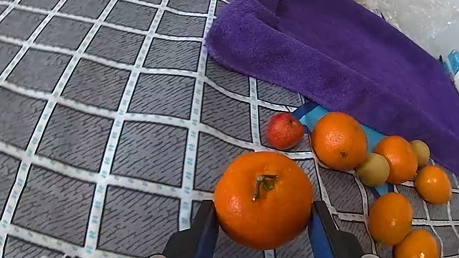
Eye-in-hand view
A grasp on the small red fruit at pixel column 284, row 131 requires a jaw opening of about 2 centimeters.
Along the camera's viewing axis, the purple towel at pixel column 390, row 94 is 22 centimeters out.
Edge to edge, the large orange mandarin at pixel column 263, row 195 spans 4 centimeters.
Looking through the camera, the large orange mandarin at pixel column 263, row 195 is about 10 centimeters away.
